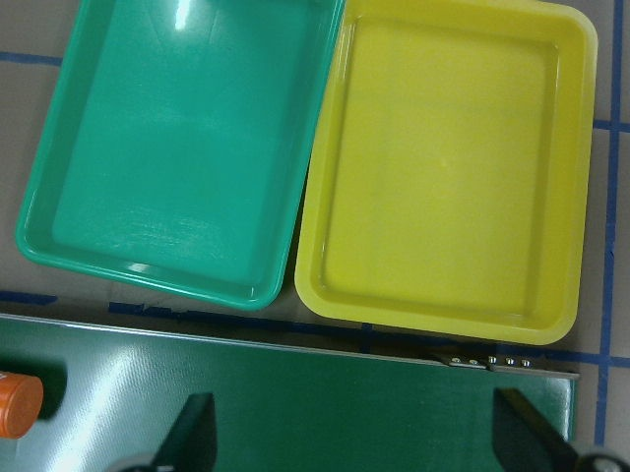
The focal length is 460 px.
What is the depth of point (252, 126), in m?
0.451
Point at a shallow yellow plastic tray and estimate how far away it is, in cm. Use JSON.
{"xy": [445, 206], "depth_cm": 45.1}
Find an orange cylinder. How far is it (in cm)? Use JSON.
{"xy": [21, 390], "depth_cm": 34.1}
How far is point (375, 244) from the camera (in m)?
0.446
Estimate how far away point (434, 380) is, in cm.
37.1
